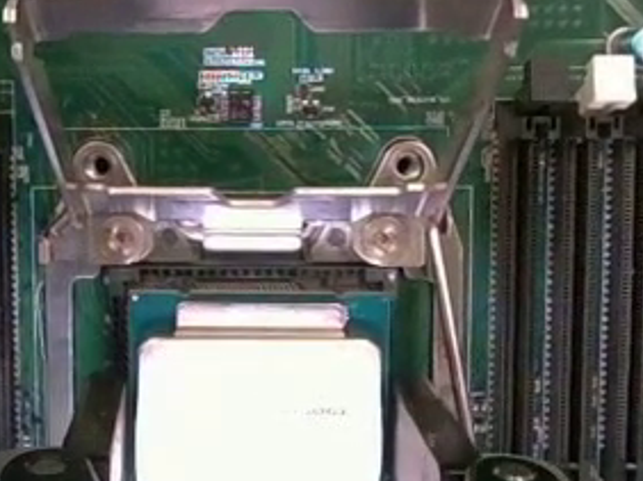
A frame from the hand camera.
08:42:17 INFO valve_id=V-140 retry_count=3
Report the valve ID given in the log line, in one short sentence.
The valve ID is V-140.
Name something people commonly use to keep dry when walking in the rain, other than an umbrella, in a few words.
A waterproof raincoat
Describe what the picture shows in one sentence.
A silver-topped processor chip sits between dark gripper fingers at a metal-framed socket on a green circuit board, with long black slots to the right.
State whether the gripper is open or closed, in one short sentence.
The gripper is not fully closed, as its dark fingers are apart on either side of the silver-topped chip.
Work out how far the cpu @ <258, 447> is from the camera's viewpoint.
6.1 inches
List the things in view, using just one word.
Electronics
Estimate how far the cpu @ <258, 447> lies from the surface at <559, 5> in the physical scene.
3.7 inches
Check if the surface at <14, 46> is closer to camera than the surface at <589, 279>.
yes
